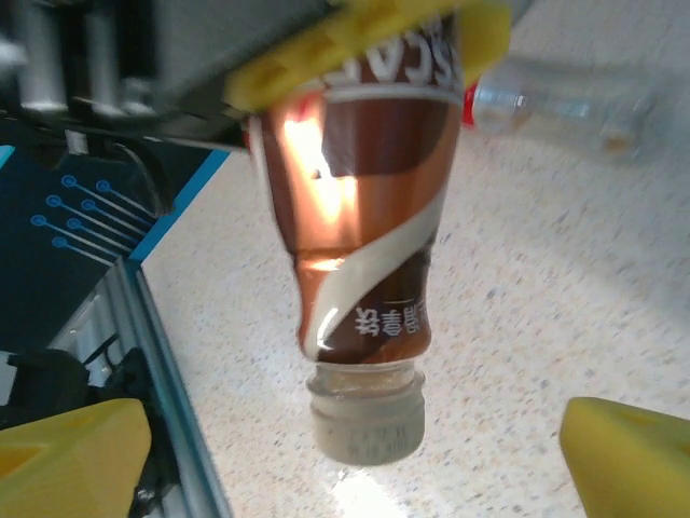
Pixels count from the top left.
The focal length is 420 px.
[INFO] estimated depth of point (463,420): 0.281 meters
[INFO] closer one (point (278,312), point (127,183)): point (278,312)
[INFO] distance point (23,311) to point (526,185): 0.734 meters
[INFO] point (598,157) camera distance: 0.303 meters
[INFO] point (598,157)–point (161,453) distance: 0.471 meters
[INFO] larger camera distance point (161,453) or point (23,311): point (23,311)
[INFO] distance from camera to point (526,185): 0.326 meters
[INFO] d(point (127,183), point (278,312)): 0.384 meters
